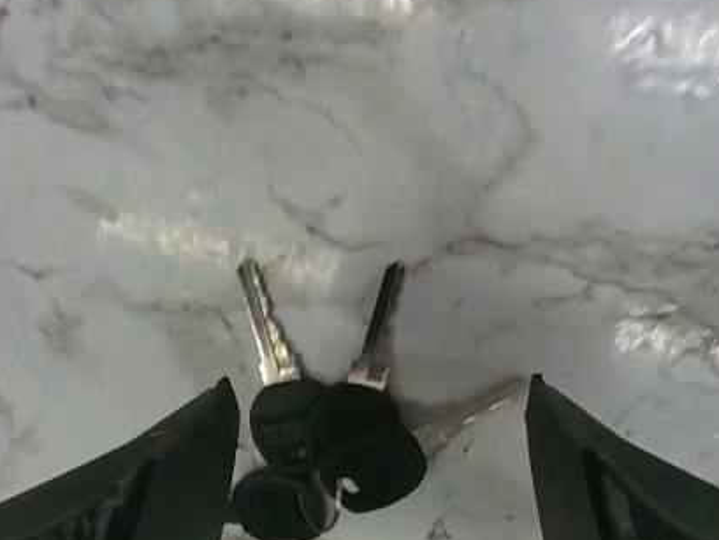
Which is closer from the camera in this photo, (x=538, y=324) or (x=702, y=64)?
(x=702, y=64)

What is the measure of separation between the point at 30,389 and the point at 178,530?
134 millimetres

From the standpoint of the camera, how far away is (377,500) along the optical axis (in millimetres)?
191

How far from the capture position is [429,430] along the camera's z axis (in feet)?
0.634

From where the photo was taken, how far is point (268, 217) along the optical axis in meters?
0.190

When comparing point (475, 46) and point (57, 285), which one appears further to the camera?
point (57, 285)

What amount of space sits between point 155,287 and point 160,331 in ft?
0.044

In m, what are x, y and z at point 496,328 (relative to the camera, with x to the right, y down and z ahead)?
(0.037, 0.016, 0.183)

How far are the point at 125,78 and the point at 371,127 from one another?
0.067 m

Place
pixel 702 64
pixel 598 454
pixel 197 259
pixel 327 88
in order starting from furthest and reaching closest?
pixel 197 259
pixel 327 88
pixel 702 64
pixel 598 454

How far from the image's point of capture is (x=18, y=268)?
212 millimetres

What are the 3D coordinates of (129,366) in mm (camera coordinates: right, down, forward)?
(-69, 29, 212)

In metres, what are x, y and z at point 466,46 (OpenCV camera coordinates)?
(0.026, -0.053, 0.167)

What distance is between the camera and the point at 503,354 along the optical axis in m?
0.184

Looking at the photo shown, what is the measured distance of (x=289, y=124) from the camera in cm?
18.2

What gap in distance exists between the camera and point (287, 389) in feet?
0.646

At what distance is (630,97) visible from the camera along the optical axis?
161 millimetres

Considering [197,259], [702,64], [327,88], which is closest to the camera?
[702,64]

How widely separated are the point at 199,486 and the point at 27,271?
120 mm

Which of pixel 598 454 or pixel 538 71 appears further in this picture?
pixel 538 71

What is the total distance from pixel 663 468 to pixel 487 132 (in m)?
0.100

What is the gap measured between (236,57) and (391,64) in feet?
0.131

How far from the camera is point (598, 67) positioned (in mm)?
161
